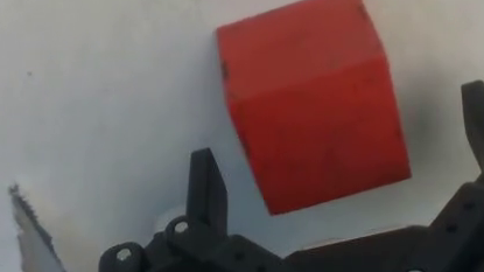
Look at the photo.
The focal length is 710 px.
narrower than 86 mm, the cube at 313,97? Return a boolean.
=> True
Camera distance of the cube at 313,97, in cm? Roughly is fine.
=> 21
